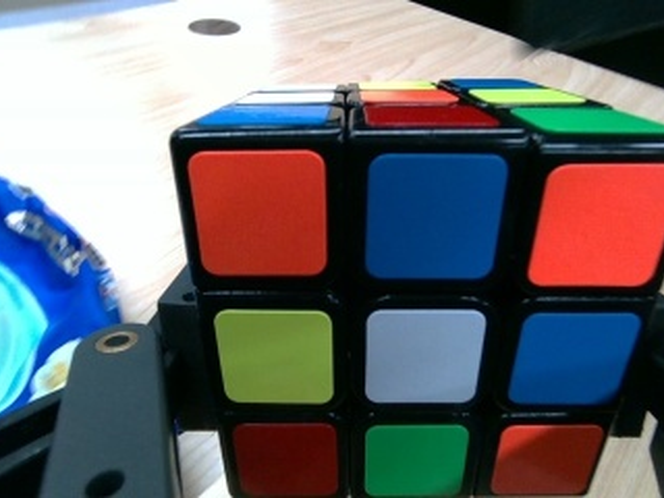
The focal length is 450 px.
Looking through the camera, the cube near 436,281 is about 6.0 cm away.
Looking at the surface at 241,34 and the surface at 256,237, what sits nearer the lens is the surface at 256,237.
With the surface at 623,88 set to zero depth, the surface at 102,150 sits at -13.2 cm.
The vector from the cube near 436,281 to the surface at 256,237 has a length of 2.5 cm.
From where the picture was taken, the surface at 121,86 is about 33.1 cm away.
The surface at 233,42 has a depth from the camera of 40.5 cm.
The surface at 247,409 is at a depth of 7.2 cm.
